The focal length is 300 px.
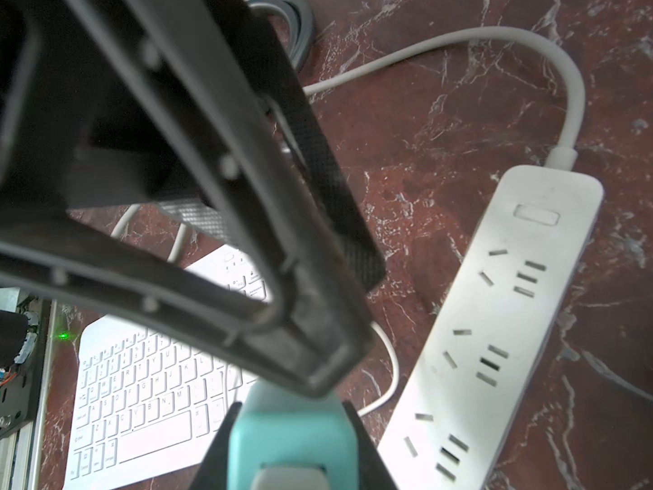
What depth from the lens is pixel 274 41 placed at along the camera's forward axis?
3.39 inches

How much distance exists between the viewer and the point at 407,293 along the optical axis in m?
0.197

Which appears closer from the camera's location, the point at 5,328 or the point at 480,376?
the point at 480,376

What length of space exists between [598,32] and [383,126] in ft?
0.433

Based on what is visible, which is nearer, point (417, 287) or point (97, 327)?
point (417, 287)

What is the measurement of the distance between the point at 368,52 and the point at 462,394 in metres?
0.270

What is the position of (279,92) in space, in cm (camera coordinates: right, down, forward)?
(-1.4, -4.1, 8.7)

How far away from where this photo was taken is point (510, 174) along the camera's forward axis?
17.4 cm

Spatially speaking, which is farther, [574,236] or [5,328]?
[5,328]

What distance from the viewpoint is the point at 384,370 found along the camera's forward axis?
0.612ft

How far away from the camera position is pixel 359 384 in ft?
0.619

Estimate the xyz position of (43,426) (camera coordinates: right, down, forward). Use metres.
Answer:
(-0.298, 0.179, 0.285)

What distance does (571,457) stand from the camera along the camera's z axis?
0.479 ft

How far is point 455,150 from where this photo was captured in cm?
21.8

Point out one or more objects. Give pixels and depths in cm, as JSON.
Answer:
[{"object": "power strip", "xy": [487, 333], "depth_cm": 15.2}, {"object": "teal charger", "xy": [284, 439], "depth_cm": 5.9}]

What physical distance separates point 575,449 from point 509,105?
181mm

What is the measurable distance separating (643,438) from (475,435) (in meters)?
0.064

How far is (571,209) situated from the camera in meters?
0.157
